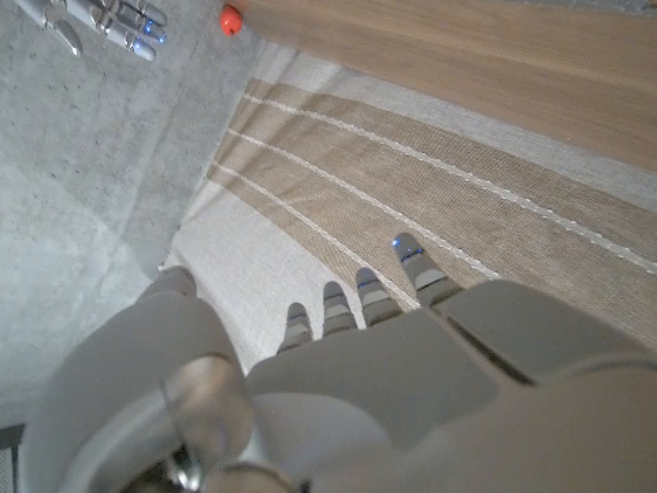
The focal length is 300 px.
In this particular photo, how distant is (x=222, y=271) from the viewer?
87.1 cm

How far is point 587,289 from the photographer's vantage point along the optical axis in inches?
18.35

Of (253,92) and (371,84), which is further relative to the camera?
(253,92)

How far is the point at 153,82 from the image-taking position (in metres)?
0.80

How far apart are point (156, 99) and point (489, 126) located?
833 millimetres

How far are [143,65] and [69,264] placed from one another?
61.0cm

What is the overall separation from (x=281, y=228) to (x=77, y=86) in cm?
60.5

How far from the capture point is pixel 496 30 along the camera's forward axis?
369mm

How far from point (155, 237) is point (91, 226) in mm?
206

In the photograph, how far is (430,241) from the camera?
581mm

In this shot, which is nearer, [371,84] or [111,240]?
[371,84]

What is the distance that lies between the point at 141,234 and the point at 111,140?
0.31 metres

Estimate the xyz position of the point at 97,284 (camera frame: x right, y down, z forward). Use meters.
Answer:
(-0.810, 0.121, 0.948)

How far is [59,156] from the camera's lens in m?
0.71

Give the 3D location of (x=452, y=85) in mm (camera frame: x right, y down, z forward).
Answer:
(193, -239, 540)

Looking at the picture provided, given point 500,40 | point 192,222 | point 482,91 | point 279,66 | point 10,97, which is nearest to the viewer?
point 500,40

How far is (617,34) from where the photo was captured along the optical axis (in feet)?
0.98

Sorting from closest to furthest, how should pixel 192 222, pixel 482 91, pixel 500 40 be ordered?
pixel 500 40, pixel 482 91, pixel 192 222

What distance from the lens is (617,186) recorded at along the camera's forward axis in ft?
1.55

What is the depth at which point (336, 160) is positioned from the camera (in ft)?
2.36

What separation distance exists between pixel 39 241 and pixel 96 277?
0.685 feet

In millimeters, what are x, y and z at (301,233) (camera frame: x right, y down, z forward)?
(-69, -29, 736)
